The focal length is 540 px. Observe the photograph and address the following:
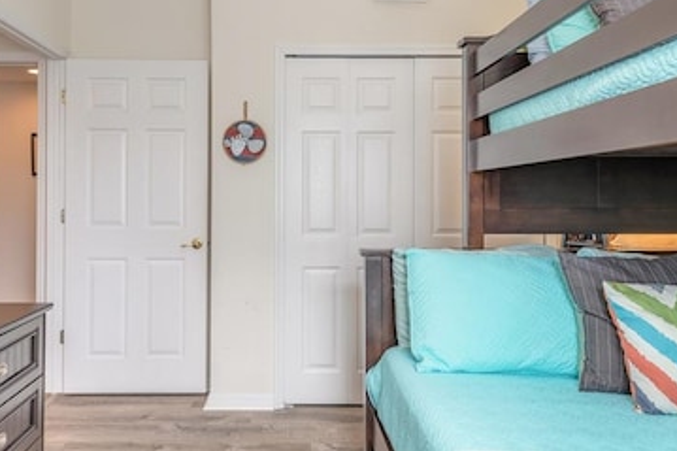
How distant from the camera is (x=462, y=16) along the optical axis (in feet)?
10.3

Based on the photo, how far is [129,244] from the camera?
3.25 metres

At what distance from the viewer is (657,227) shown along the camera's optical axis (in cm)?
232

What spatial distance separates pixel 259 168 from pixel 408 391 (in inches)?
71.5

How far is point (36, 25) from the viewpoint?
8.83 ft

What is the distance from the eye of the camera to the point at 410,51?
315cm

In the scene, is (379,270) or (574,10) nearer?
(574,10)

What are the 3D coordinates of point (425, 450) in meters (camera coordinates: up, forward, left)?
(-0.52, 1.33, -0.20)

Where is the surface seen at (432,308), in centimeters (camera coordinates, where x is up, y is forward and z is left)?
(-26, 178, -29)

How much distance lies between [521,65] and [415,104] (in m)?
1.06

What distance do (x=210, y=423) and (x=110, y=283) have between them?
1.06 meters

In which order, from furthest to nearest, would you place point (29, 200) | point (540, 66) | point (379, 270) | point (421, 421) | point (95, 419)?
point (29, 200)
point (95, 419)
point (379, 270)
point (540, 66)
point (421, 421)

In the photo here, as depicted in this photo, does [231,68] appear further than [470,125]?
Yes

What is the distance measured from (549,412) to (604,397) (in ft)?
0.84

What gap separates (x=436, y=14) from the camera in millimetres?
3140

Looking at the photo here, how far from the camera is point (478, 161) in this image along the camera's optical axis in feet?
7.27

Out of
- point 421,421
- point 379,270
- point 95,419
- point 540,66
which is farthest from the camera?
point 95,419

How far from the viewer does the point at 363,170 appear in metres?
3.22

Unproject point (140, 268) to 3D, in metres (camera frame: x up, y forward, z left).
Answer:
(-0.26, 3.26, 1.22)

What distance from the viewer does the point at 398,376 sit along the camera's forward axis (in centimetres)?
174

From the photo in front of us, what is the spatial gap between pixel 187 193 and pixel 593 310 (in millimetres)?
2331

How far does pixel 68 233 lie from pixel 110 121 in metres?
0.73
